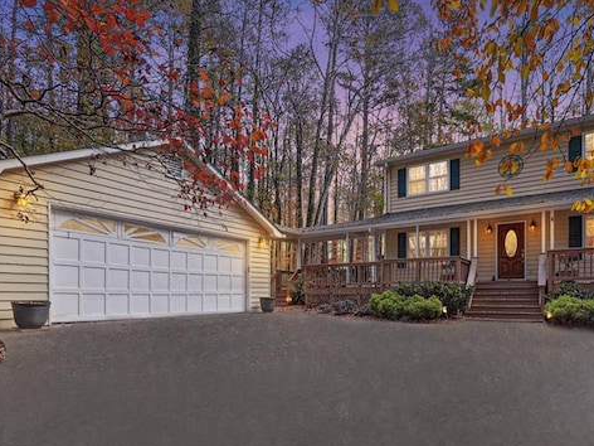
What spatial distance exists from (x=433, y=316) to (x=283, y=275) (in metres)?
7.02

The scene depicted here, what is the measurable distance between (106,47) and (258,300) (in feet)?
29.8

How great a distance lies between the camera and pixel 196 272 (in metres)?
11.2

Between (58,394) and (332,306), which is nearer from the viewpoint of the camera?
(58,394)

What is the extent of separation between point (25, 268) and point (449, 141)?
19295mm

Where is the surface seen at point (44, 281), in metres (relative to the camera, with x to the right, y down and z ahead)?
(-4.71, 1.11, 8.47)

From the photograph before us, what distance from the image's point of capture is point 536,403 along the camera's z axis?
13.1ft

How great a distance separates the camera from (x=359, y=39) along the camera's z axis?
1928 cm

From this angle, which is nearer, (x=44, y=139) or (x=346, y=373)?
(x=346, y=373)

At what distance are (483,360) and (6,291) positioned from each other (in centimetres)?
807

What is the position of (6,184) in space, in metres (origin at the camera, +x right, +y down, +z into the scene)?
(-5.17, -0.68, 8.16)

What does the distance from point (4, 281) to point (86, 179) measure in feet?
7.96

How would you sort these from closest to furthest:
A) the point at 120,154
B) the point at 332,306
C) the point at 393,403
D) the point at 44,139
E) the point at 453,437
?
the point at 453,437, the point at 393,403, the point at 120,154, the point at 332,306, the point at 44,139

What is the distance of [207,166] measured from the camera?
10.4m

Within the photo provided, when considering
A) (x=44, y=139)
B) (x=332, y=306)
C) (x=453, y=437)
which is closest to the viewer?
(x=453, y=437)

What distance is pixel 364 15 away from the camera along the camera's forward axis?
18.6 m

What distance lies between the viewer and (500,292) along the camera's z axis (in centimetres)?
1085

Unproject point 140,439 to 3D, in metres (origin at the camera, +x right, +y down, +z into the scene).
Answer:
(-1.22, 1.70, 3.45)

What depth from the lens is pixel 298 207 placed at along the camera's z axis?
66.9 feet

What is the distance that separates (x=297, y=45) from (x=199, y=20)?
22.2ft

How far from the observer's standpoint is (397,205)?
15.8 m

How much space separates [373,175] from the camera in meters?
24.5

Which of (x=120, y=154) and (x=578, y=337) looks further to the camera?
(x=120, y=154)
